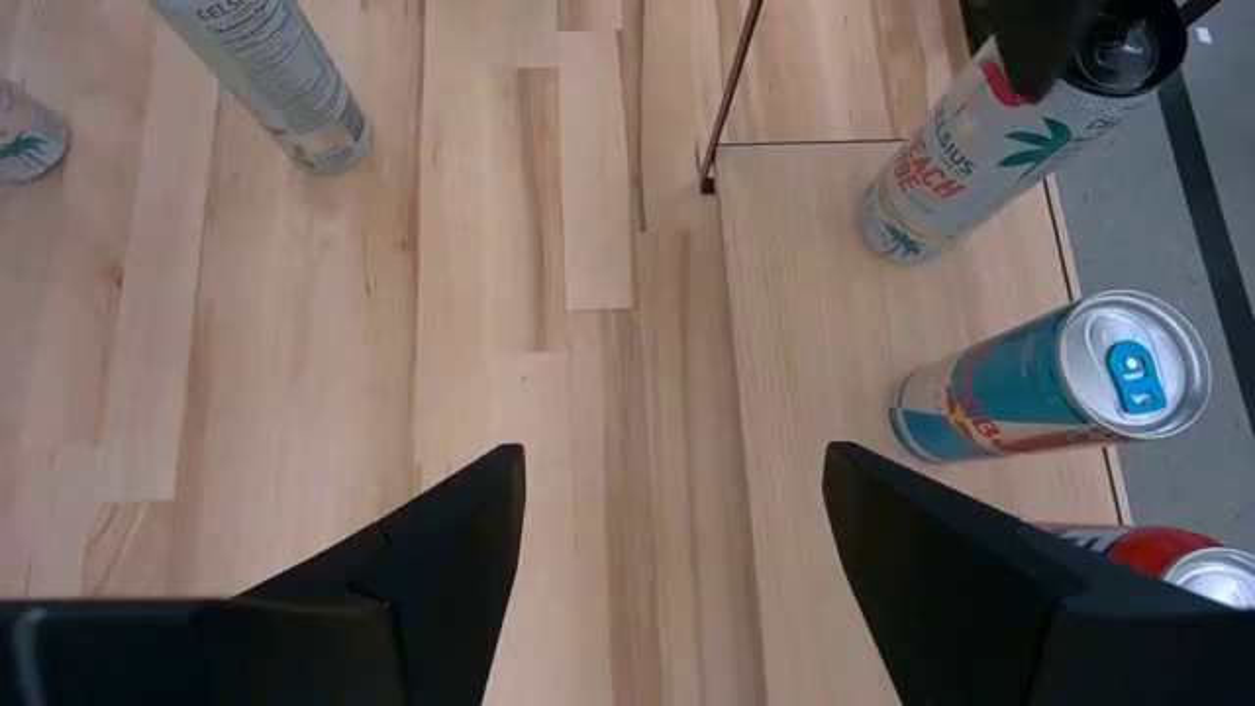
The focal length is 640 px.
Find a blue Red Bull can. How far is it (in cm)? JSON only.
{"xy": [1091, 379], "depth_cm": 21.5}
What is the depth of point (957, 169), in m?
0.274
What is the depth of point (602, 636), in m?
0.359
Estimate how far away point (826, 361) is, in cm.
35.3
